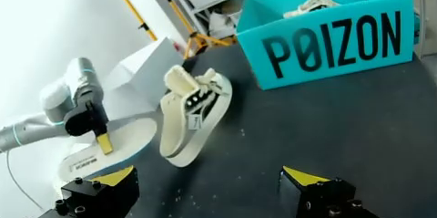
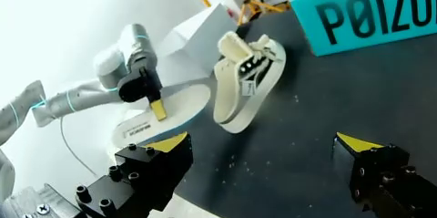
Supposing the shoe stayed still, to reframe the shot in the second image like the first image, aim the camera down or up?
up
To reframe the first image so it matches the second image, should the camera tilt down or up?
down
